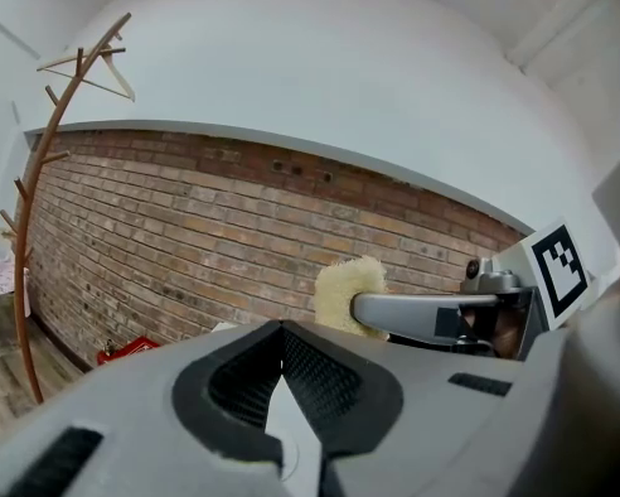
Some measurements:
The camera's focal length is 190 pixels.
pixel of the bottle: not in the image
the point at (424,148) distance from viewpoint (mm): 566
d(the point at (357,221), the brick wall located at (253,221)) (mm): 379
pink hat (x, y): not in the image
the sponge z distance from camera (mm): 155
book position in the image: can't see any book
